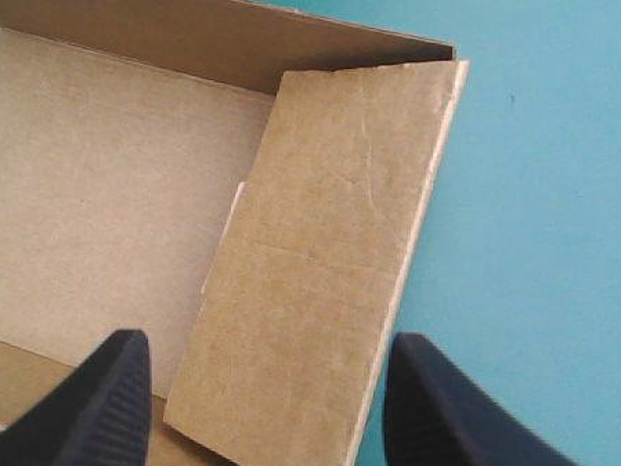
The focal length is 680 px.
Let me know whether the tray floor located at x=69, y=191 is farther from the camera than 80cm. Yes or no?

No.

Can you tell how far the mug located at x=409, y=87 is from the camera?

I can't see the mug here.

